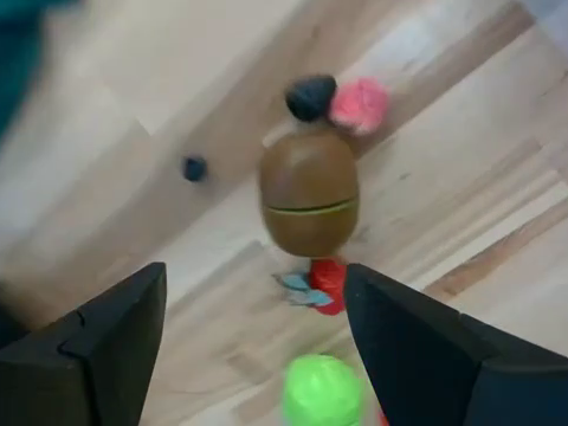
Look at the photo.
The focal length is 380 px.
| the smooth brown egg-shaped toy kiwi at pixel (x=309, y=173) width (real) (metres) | 0.049 |
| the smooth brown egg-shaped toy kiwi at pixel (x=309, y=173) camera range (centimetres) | 18.4 |
